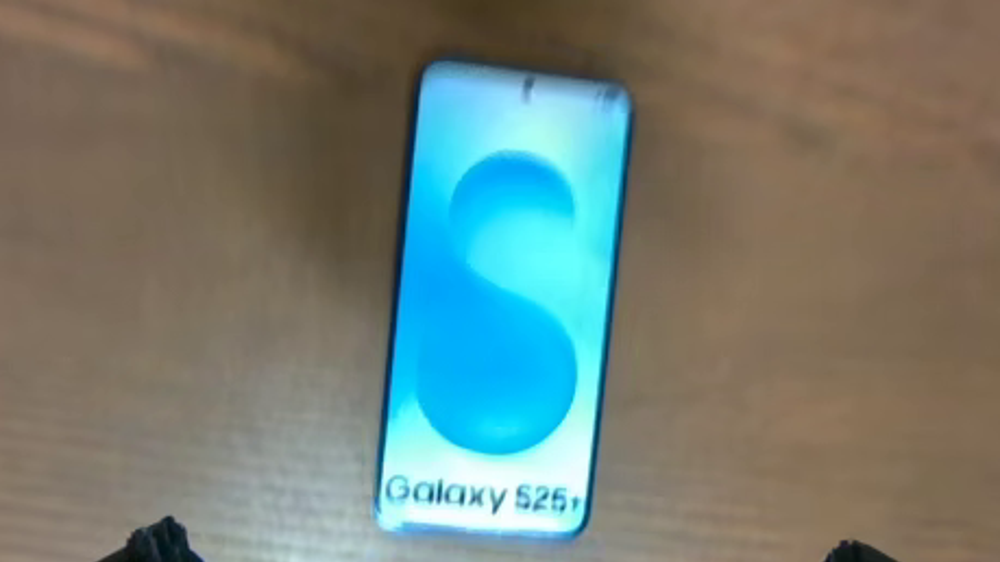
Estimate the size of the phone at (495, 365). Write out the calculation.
True size: about 15.8 cm
Edge pixels: (478, 532), (527, 71)
Apparent size = sqrt((527 - 478)^2 + (532 - 71)^2) = 464 px
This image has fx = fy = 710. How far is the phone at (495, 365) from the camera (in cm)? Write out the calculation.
Depth = focal length * true size / apparent size = 710 * 15.8 / 464 = 24.2 cm
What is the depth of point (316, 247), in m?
0.239
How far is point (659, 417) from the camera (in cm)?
26.0
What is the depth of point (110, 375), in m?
0.233
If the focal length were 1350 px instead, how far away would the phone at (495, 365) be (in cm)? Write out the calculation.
Depth = focal length * true size / apparent size = 1350 * 15.8 / 464 = 46.0 cm
